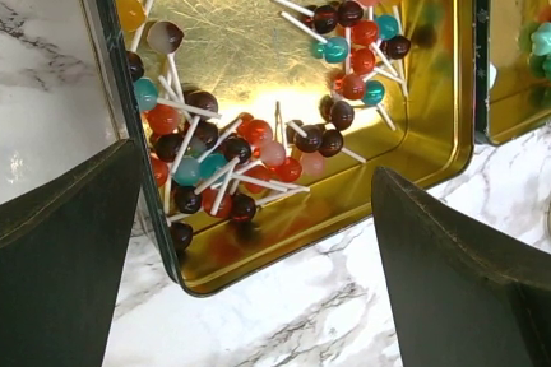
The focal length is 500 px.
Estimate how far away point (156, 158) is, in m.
0.221
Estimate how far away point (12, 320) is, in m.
0.081
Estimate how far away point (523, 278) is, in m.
0.067
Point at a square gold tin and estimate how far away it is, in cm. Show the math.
Pixel: (239, 52)
Endpoints: (101, 71), (472, 48)
Apparent size = √((472 − 101)² + (71 − 48)²) = 372 px
Physical size ≈ 18.2 cm
Distance = focal length × physical size / apparent size = 500 × 18.2 / 372 = 24.5 cm
